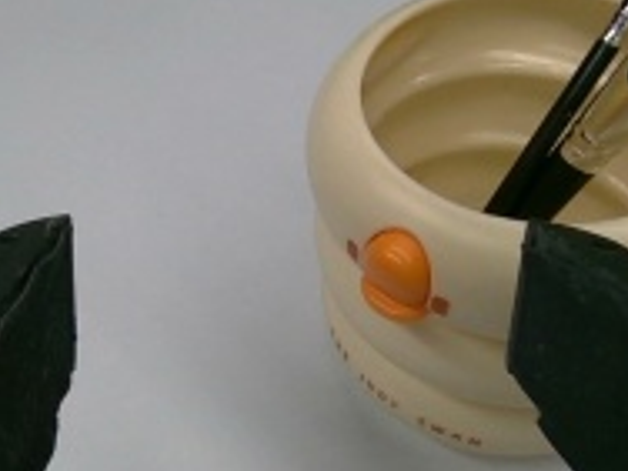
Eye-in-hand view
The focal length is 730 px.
Looking at point 55,58 and the orange knob at 395,272, the one further back is point 55,58.
The actual distance between point 332,155 and the orange knob at 395,272 is close to 3.2 cm.
Point 379,218 lies at roughly 15.6 cm from the camera.
When point 379,45 and point 292,395 are compared by distance to the camera, the closer is point 379,45.
